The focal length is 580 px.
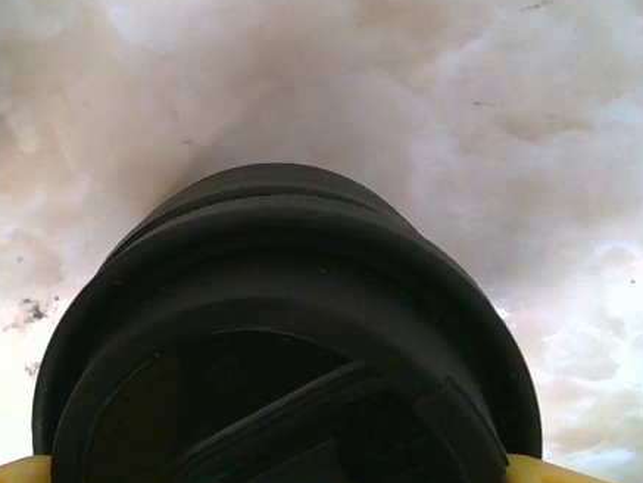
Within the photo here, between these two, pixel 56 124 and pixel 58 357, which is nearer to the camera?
pixel 58 357

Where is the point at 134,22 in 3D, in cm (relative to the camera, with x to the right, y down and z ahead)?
(-4.5, -5.2, 13.7)

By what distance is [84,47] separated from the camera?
0.138 metres

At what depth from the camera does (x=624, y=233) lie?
152mm

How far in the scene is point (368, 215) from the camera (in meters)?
0.094

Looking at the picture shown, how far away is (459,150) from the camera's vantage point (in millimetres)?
146

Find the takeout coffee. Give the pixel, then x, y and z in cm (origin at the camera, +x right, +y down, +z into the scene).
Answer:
(278, 396), at (-0.6, 2.2, 8.2)

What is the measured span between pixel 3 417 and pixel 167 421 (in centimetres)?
10.3

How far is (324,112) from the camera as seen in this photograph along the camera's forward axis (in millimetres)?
143

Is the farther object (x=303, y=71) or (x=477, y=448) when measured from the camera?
(x=303, y=71)

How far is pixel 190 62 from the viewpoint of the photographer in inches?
5.49

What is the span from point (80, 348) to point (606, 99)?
130 millimetres

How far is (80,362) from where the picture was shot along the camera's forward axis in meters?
0.095

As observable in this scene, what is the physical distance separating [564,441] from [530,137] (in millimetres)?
84

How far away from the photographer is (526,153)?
0.147 meters

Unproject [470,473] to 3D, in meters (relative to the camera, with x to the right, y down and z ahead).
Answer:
(0.020, 0.032, 0.080)
